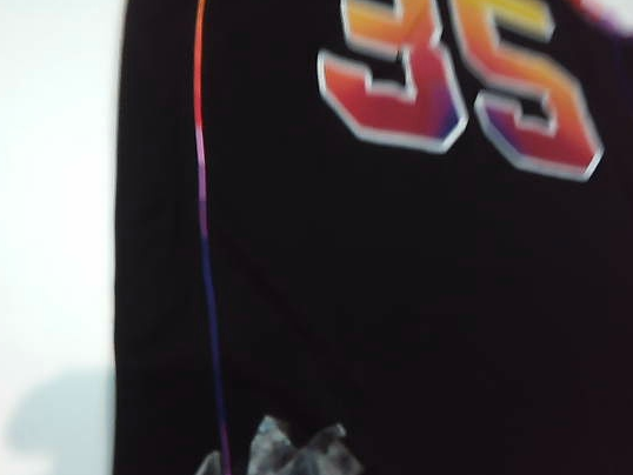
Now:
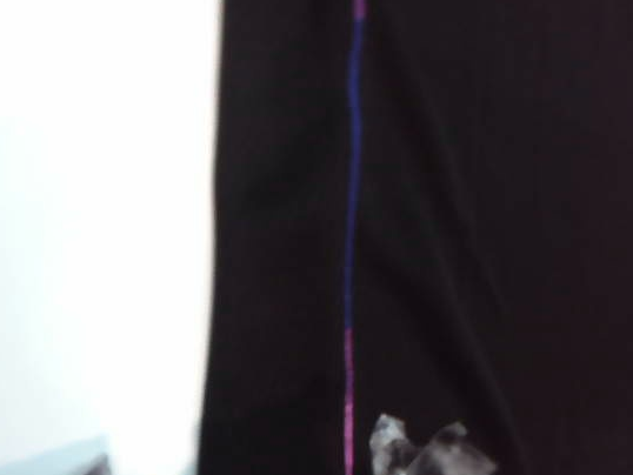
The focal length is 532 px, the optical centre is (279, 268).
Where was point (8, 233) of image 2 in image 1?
out of view
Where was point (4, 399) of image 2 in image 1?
out of view
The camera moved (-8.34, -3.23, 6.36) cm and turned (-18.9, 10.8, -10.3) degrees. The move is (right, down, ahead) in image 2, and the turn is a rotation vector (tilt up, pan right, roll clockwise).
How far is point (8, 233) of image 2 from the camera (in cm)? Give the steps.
Match in image 1: out of view, so can't triangulate
Depth ~ 9.5 cm
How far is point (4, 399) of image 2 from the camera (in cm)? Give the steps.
Match in image 1: out of view, so can't triangulate
Depth ~ 9.4 cm
